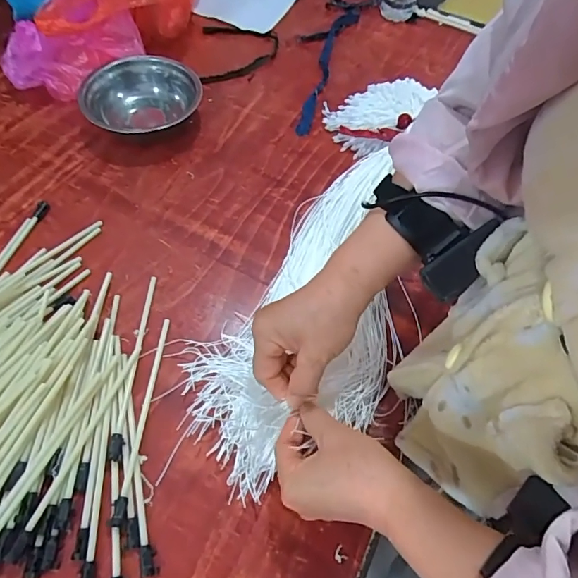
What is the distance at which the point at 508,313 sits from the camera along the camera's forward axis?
0.900 ft

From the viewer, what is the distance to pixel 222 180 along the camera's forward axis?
596 millimetres

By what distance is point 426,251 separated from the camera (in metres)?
0.351

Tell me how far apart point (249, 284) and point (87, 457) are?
240mm

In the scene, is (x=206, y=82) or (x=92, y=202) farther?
(x=206, y=82)

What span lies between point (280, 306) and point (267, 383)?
0.225 feet

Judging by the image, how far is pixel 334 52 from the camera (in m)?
0.757

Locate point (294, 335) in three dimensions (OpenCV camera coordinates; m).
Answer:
(0.004, 0.037, 0.352)

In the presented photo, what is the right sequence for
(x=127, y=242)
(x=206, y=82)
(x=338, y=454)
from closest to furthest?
(x=338, y=454)
(x=127, y=242)
(x=206, y=82)

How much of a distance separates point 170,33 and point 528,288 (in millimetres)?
759

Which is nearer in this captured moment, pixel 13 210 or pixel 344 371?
pixel 344 371

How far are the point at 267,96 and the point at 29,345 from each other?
1.618 feet

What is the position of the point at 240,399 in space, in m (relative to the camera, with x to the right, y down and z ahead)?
(-0.046, 0.105, 0.420)

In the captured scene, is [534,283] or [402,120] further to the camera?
[402,120]

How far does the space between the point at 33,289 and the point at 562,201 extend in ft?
1.626

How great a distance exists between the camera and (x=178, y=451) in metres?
0.419

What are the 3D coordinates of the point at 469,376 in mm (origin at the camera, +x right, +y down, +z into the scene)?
(127, 62, 318)

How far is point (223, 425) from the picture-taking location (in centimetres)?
42.2

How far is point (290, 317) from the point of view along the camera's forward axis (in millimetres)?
351

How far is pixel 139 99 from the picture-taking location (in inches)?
26.03

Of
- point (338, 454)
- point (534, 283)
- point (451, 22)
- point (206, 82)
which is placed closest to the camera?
point (534, 283)

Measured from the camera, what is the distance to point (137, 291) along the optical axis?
0.505m

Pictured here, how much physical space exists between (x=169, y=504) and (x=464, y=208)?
0.354m
